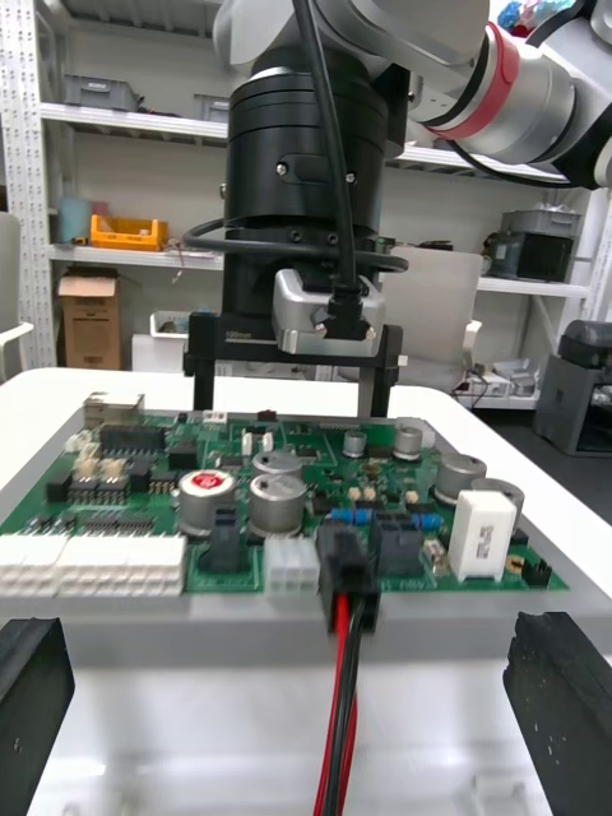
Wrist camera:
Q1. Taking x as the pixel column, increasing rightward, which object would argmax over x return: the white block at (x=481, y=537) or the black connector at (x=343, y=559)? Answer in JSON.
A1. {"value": "the white block"}

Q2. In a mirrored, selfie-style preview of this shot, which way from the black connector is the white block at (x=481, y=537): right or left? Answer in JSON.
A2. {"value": "left"}

